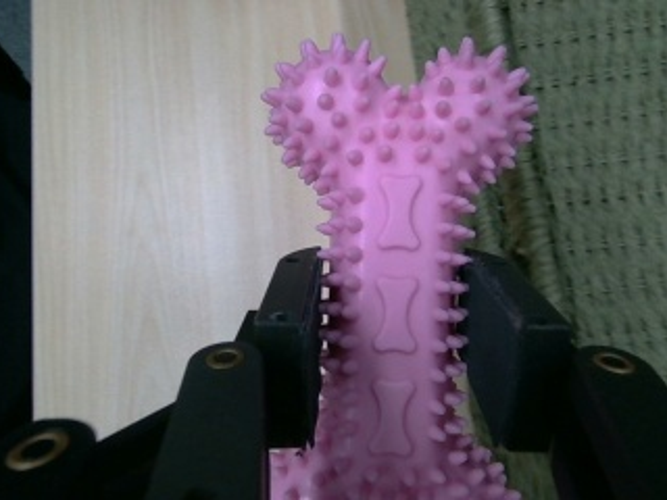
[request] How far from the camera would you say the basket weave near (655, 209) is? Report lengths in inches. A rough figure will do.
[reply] It's 10 inches away.
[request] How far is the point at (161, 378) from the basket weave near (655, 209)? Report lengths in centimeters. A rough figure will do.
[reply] Somewhere around 29 centimeters.
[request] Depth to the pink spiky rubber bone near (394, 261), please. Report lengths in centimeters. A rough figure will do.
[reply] 8 centimeters, roughly.
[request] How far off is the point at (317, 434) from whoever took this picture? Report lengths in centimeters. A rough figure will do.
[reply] Looks like 8 centimeters.
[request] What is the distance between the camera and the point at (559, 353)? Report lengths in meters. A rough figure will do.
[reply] I'd estimate 0.07 meters.
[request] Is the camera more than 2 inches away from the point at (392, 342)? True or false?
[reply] True
